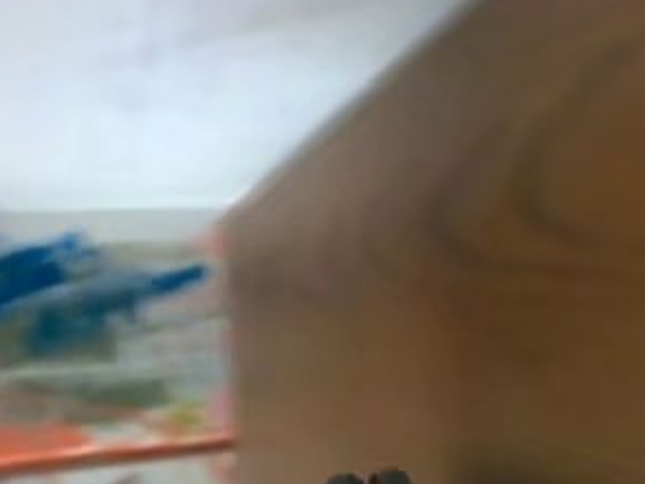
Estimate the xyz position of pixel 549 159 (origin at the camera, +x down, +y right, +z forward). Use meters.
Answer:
(-0.035, 0.096, 0.298)

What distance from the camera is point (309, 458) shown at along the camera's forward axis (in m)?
0.674

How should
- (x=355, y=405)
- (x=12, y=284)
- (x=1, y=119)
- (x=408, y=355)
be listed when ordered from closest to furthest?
(x=408, y=355), (x=355, y=405), (x=1, y=119), (x=12, y=284)

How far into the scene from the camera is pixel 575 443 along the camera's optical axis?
28.7 centimetres

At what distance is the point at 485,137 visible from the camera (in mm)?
348

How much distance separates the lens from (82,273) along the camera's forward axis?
125.4 centimetres

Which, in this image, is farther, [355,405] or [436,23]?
[355,405]

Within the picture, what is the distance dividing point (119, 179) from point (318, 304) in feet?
1.508

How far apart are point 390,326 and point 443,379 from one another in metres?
0.076

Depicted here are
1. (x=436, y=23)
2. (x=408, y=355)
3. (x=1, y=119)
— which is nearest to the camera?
(x=436, y=23)

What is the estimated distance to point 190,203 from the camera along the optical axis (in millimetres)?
1095

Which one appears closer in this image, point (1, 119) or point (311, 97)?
point (311, 97)

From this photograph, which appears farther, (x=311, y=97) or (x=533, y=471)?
(x=311, y=97)

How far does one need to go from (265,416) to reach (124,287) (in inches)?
20.53

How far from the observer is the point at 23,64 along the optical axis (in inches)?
22.45

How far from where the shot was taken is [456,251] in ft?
1.242

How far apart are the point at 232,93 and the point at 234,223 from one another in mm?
405

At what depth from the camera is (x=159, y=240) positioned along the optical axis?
4.233 ft

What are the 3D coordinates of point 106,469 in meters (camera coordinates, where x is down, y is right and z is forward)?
(0.394, -0.372, 1.237)

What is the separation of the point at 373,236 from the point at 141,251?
2.828 ft

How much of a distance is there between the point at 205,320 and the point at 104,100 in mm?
703

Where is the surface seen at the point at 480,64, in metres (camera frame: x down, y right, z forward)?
(-0.087, 0.078, 0.350)

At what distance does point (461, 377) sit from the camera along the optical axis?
38.0 centimetres
